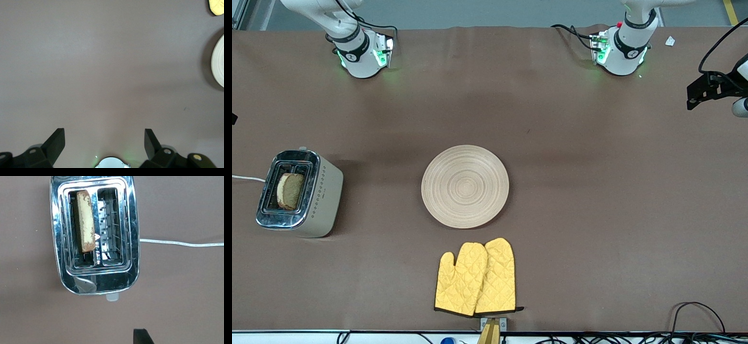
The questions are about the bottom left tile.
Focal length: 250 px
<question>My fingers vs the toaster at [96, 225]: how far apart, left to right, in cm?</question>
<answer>5.0 to the right</answer>
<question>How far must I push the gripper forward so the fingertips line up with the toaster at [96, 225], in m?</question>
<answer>0.302</answer>
